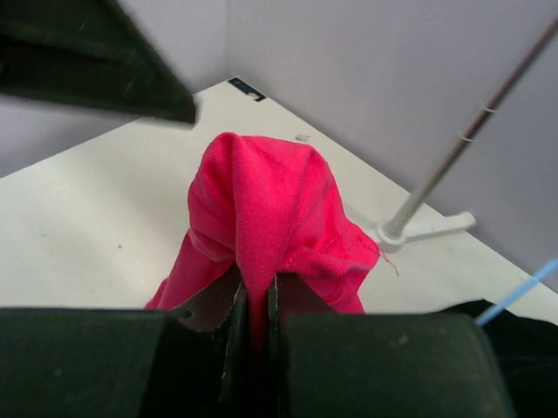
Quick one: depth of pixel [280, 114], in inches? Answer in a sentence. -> The estimated depth of pixel [280, 114] from the camera is 31.8 inches.
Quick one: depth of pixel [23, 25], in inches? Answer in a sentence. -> The estimated depth of pixel [23, 25] from the camera is 4.8 inches.
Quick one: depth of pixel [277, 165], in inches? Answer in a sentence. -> The estimated depth of pixel [277, 165] from the camera is 4.7 inches.
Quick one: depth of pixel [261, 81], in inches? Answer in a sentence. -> The estimated depth of pixel [261, 81] from the camera is 33.0 inches.
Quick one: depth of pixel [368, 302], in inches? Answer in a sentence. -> The estimated depth of pixel [368, 302] from the camera is 21.4 inches.
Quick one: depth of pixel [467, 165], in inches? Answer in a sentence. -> The estimated depth of pixel [467, 165] from the camera is 24.2 inches.
